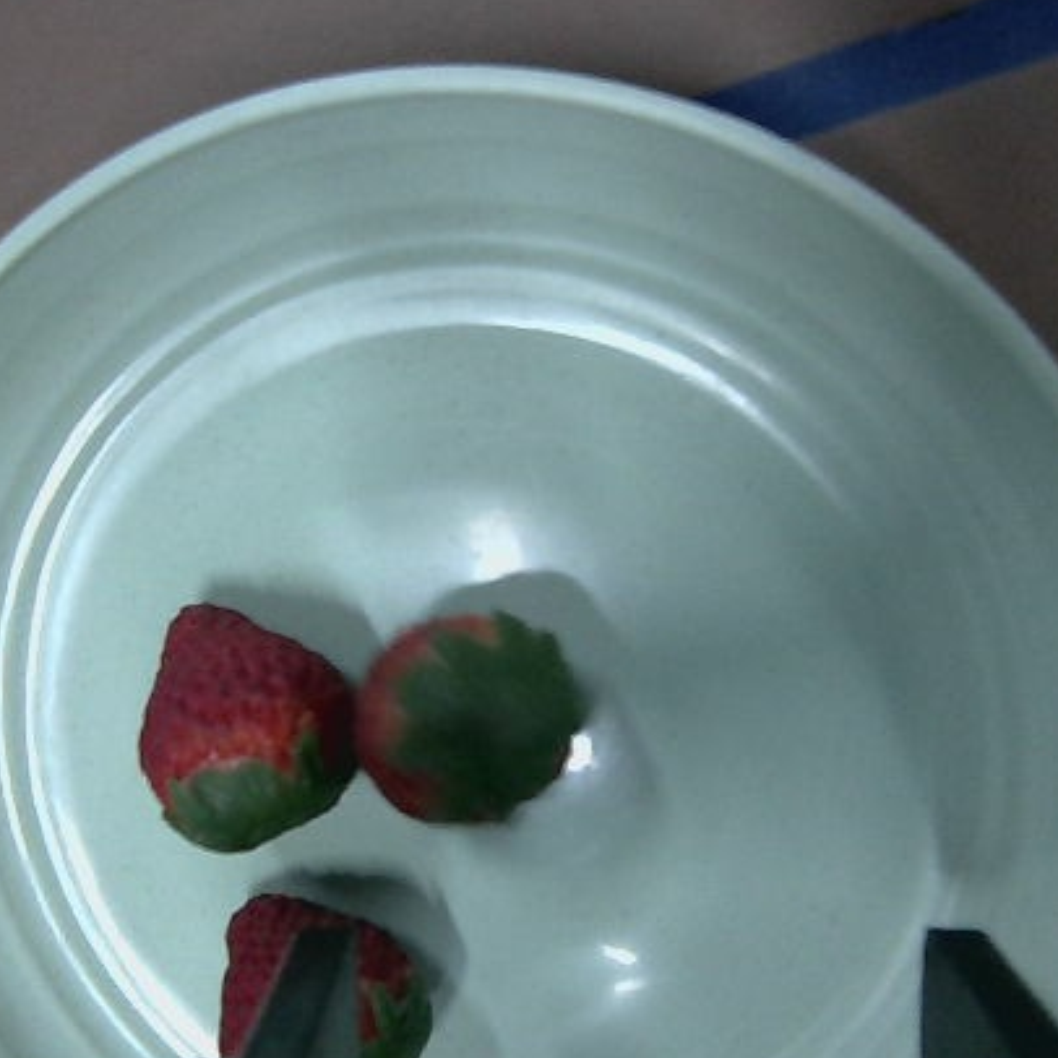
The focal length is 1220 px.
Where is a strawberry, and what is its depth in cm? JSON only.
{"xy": [246, 730], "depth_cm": 18.5}
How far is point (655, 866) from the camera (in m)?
0.201
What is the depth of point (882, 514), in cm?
17.9
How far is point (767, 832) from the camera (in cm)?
19.6
